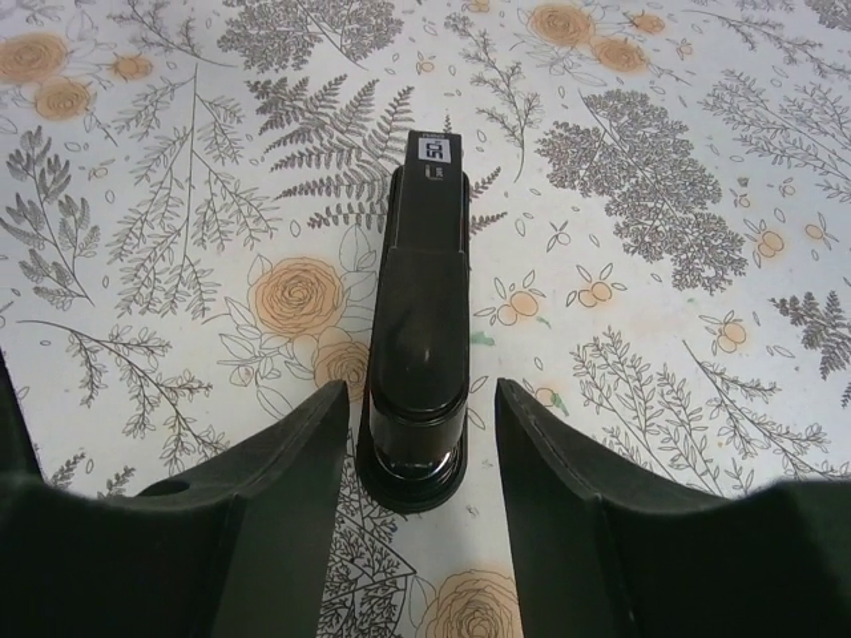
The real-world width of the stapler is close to 2.7 cm.
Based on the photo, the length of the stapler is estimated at 15.2 cm.
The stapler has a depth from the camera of 14.8 cm.
